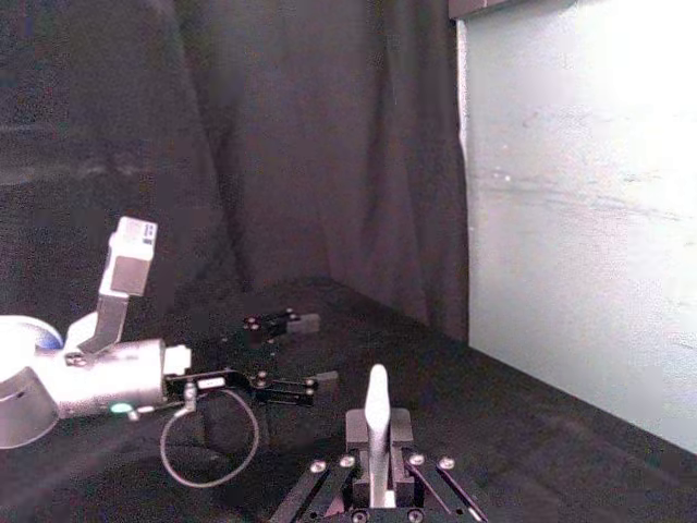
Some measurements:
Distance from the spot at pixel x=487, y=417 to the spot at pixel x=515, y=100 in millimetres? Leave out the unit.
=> 572
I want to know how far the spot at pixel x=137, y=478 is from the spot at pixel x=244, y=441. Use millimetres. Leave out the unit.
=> 108
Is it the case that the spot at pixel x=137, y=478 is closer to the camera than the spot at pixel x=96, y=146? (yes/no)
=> Yes.
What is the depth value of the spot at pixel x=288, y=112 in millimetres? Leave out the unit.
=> 790
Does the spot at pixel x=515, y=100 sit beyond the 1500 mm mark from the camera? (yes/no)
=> No.
